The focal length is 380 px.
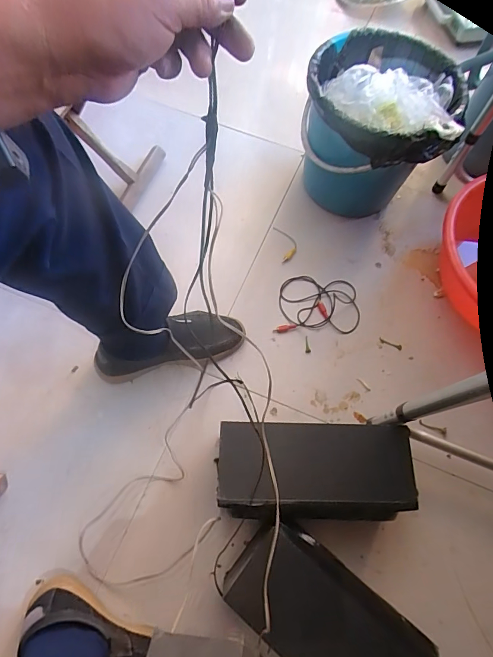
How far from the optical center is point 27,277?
409 mm

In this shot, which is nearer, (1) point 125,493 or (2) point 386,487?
(2) point 386,487

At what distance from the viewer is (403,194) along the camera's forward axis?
2.750ft

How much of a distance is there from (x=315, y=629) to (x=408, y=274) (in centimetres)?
62.3

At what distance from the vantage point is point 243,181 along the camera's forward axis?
2.810 feet

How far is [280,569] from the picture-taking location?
0.50 m

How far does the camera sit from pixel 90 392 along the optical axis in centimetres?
69.2

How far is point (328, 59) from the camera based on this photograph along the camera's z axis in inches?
25.74

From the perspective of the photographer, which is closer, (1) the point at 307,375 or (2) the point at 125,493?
(2) the point at 125,493

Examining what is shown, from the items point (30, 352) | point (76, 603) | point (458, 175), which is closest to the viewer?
point (76, 603)

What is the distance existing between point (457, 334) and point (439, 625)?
47.3cm

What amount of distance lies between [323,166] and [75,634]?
2.640 feet

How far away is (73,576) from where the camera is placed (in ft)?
1.91

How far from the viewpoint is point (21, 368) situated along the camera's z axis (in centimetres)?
70.1

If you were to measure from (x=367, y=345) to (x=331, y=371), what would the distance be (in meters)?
0.09

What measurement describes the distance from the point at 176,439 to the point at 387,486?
1.159 feet

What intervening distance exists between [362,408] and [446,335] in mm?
220

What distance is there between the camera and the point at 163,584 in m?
0.57

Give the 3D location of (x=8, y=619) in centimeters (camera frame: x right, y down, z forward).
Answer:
(-34.6, 42.3, 55.5)

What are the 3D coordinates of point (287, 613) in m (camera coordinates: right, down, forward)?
(0.051, 0.358, 0.479)

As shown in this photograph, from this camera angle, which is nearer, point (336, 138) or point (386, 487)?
point (386, 487)

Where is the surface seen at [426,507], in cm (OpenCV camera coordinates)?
(29.6, 29.4, 62.8)

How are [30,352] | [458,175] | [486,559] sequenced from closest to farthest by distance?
[486,559], [30,352], [458,175]
